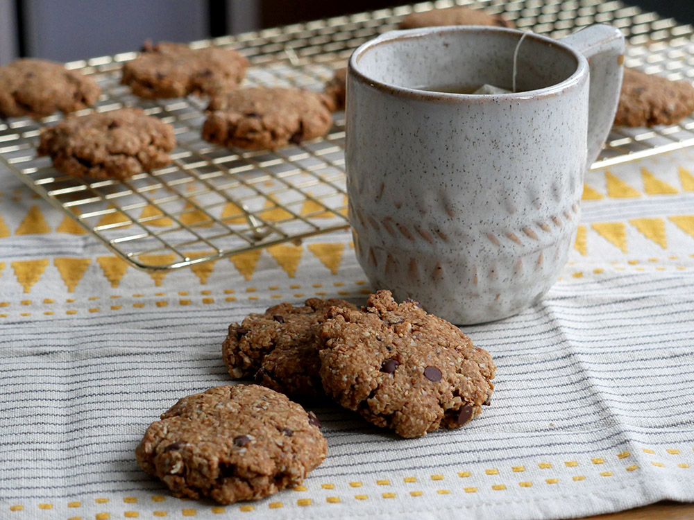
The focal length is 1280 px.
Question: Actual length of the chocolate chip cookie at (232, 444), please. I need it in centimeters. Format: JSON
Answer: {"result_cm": 6.1}

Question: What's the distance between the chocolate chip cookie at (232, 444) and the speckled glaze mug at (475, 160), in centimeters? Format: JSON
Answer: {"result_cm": 13.3}

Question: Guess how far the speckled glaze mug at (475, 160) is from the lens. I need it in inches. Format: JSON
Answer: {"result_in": 17.9}

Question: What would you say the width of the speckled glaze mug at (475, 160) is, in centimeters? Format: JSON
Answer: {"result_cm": 9.5}

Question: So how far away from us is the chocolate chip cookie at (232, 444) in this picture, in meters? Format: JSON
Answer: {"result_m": 0.409}

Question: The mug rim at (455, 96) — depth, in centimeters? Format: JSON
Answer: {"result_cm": 44.3}

